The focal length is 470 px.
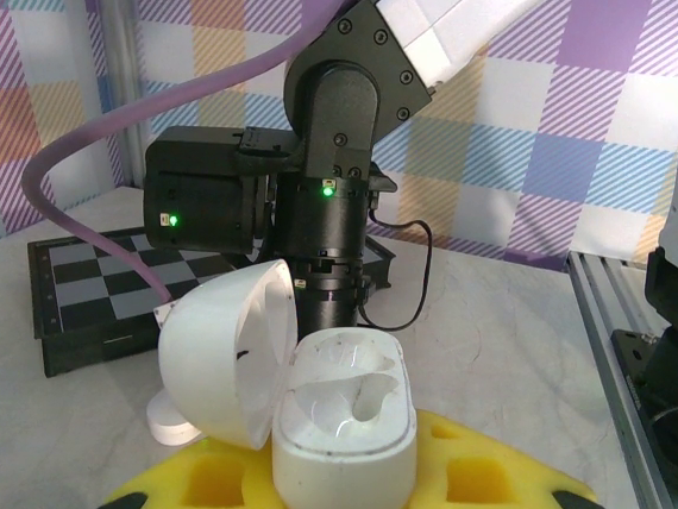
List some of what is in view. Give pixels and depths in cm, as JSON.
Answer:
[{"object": "charging case", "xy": [345, 435], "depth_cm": 5.9}]

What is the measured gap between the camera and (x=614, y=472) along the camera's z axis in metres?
0.34

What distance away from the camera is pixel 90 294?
0.42m

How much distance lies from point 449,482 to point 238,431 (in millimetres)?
32

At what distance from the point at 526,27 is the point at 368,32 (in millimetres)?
484

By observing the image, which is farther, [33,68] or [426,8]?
[33,68]

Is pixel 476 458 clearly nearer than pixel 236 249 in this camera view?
Yes

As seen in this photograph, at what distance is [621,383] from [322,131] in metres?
0.39

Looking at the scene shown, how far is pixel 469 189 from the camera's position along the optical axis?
701 millimetres

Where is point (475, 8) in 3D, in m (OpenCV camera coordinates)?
(0.064, -0.115, 0.219)

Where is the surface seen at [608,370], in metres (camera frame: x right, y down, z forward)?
(0.265, 0.114, 0.450)

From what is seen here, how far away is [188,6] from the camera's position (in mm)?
707

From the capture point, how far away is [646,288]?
390mm

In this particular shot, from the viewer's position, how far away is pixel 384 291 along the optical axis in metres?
0.55

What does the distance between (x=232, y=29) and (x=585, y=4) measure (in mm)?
481

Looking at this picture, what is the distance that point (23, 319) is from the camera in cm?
44.8

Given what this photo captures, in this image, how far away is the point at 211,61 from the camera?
0.73 metres

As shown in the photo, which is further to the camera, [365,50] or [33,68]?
[33,68]
